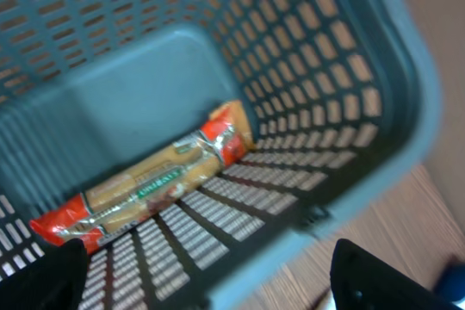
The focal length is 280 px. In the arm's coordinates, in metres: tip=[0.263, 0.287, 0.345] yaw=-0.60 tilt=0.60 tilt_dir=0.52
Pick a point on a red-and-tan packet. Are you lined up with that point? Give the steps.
Red-and-tan packet: at (151, 186)
Going straight down, the gripper lands at: (142, 198)
Offset right in the image ≈ 0.012 m
Offset up in the image ≈ 0.016 m
Image right, in the arm's axes = (cos(yaw), sin(yaw)) = (cos(-0.60), sin(-0.60)) = (0.825, -0.565)
Image up, in the arm's axes = (-sin(yaw), cos(yaw)) = (0.565, 0.825)
Move = offset right × image right + offset up × image up = 0.012 × (0.825, -0.565) + 0.016 × (0.565, 0.825) = (0.019, 0.006) m
Goal = tip + move = (0.263, 0.287) + (0.019, 0.006) = (0.282, 0.293) m
Distance to move = √(0.019² + 0.006²) = 0.01992 m
Lined up (within 0.02 m)? 0.01992 < 0.02, so yes
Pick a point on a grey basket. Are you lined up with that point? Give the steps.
Grey basket: at (376, 112)
Going straight down, the gripper lands at: (142, 198)
Offset right in the image ≈ 0.205 m
Offset up in the image ≈ 0.090 m
Image right, in the arm's axes = (cos(yaw), sin(yaw)) = (cos(-0.60), sin(-0.60)) = (0.825, -0.565)
Image up, in the arm's axes = (-sin(yaw), cos(yaw)) = (0.565, 0.825)
Move = offset right × image right + offset up × image up = 0.205 × (0.825, -0.565) + 0.090 × (0.565, 0.825) = (0.220, -0.042) m
Goal = tip + move = (0.263, 0.287) + (0.220, -0.042) = (0.483, 0.245) m
Distance to move = √(0.220² + (-0.042)²) = 0.224 m
Lined up (within 0.02 m)? 0.224 ≥ 0.02, so no
